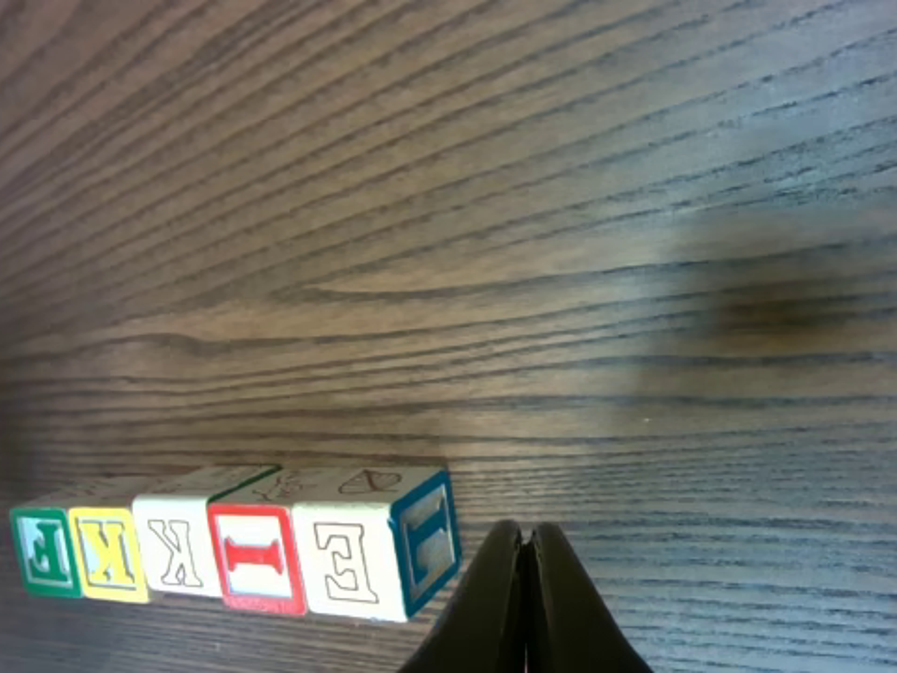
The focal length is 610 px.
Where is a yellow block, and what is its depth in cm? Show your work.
Position in the image: (103, 539)
Endpoints: (99, 508), (117, 600)
Size in pixels = √((117 - 99)² + (600 - 508)²) = 94 px
Actual size ≈ 2.9 cm
Distance = focal length × actual size / size in pixels = 610 × 2.9 / 94 = 18.8 cm
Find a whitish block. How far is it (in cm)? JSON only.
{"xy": [174, 505], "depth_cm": 16.9}
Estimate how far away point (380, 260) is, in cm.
17.0
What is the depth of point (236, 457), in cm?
19.9
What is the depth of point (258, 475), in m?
0.183
